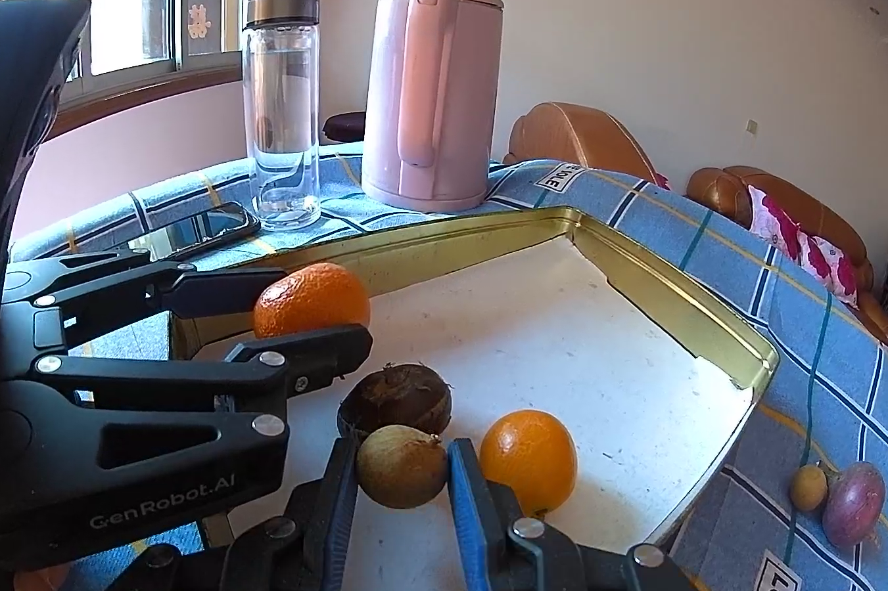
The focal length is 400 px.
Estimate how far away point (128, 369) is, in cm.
8.1
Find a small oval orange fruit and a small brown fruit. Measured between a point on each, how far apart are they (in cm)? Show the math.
Small oval orange fruit: pixel (527, 452), depth ≈ 13.0 cm
Small brown fruit: pixel (403, 467), depth ≈ 10.4 cm
Difference in the image plane ≈ 4.3 cm
Depth difference = 13.0 − 10.4 = 2.6 cm
Straight-line distance = √(difference in the image plane² + depth difference²) = √(4.3² + 2.6²) = 5.0 cm
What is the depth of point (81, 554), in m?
0.051
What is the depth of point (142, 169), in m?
1.106
